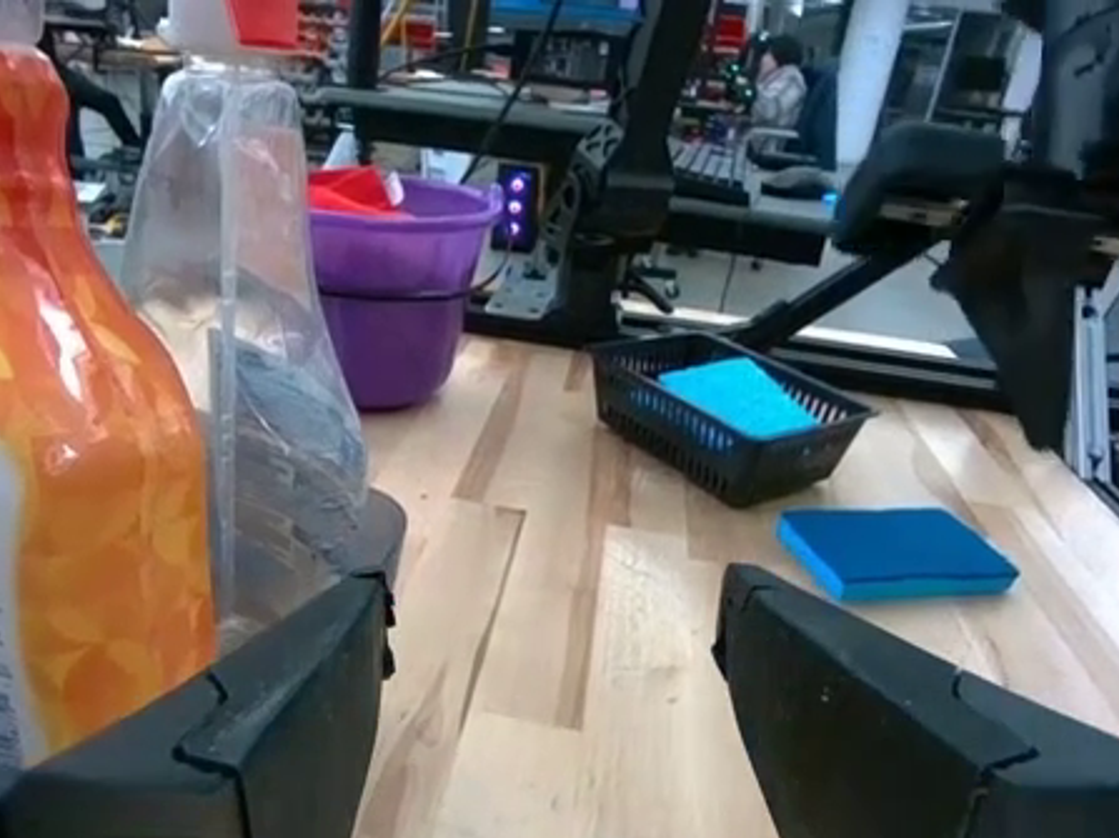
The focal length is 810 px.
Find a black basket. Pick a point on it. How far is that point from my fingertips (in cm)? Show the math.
Where the fingertips would meet: pixel (562, 600), depth ≈ 11.0 cm
Black basket: pixel (749, 471), depth ≈ 46.2 cm
Forward = object depth - fingertip depth = 46.2 - 11.0 = 35.2 cm
Right of the fingertips ≈ 13.9 cm
Down from the fingertips ≈ -1.2 cm
Straight-line distance = √(forward² + right² + down²) = √(35.2² + 13.9² + (-1.2)²) = 37.9 cm
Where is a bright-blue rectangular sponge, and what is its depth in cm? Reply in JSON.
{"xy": [877, 554], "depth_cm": 42.6}
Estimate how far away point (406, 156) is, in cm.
121.7
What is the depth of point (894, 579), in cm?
40.6
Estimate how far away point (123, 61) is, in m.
3.865
